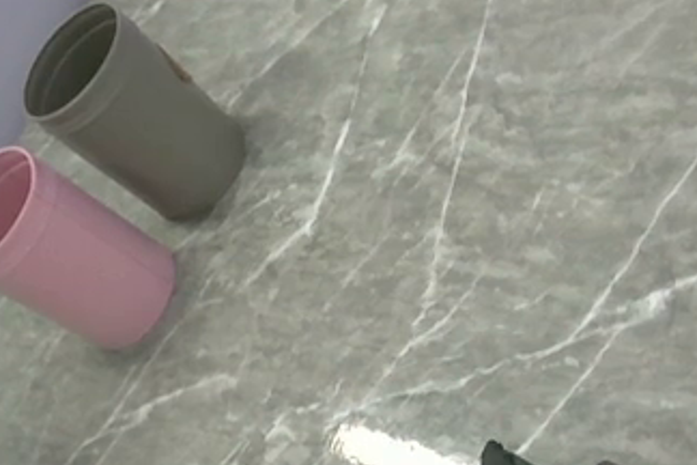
How wide is the grey cup at (108, 93) from the gripper's point of view? Probably around 9.9 cm.
Measure how far the pink cup at (41, 244) and the grey cup at (108, 93) are from each other. My estimate is 12.2 cm.
Estimate the actual length of the grey cup at (108, 93). Probably 18.6 cm.
